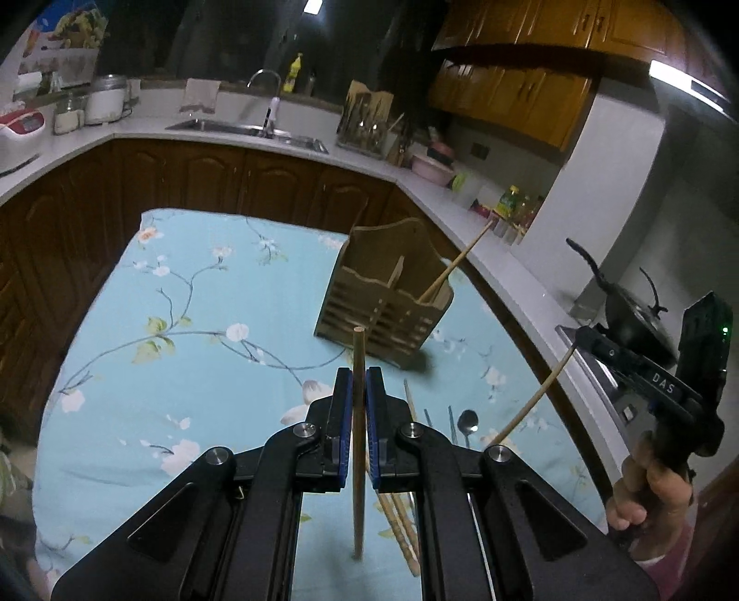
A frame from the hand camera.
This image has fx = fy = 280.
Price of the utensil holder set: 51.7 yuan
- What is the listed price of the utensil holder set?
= 51.7 yuan
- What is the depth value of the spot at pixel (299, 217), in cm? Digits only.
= 134
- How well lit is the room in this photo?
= The room is rather dim, with dark areas around the window and cabinets.
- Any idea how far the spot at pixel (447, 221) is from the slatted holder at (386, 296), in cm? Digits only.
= 74
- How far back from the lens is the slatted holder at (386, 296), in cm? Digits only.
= 34
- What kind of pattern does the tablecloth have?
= It has a floral pattern of branches, leaves and pale blossoms.
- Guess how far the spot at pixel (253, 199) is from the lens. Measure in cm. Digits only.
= 122
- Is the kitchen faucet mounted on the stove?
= No, it's at the sink.
